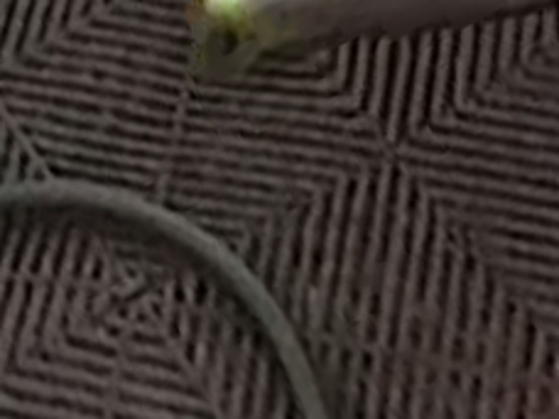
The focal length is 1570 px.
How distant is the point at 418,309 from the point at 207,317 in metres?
0.133

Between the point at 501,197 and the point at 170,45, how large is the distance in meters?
0.248

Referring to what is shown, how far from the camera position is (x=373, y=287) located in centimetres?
102.0

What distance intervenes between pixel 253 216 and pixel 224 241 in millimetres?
27

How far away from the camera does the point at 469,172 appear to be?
106.1cm

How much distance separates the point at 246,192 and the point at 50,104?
15.1 cm

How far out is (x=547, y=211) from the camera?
1052 mm

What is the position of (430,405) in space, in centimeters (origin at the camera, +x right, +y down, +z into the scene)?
(9.0, 11.8, 98.2)

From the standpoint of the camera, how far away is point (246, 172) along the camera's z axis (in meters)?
1.048

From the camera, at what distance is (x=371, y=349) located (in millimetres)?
999

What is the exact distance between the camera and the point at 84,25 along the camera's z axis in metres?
1.099

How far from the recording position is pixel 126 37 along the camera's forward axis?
1.097 metres

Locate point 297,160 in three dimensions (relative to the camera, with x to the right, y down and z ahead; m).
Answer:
(0.012, -0.033, 1.054)

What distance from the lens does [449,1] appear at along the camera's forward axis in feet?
1.827

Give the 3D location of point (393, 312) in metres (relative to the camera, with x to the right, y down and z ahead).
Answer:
(0.071, 0.064, 1.012)

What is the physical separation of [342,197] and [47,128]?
0.203 meters

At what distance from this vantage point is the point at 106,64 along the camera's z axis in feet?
3.566

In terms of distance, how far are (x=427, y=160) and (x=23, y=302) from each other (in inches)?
11.19
